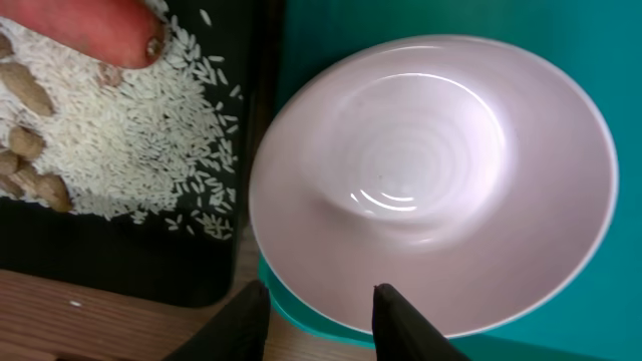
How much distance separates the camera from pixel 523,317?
0.19 metres
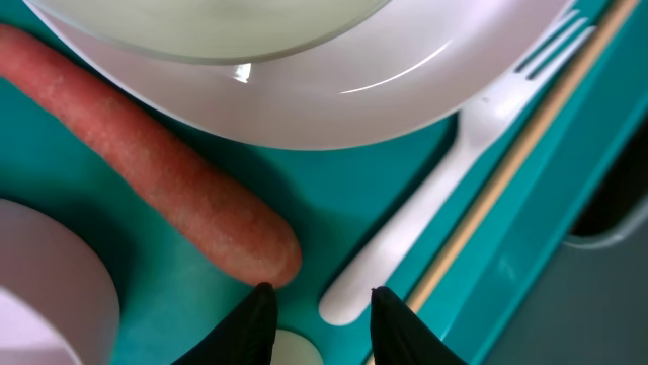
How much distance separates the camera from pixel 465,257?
0.16 metres
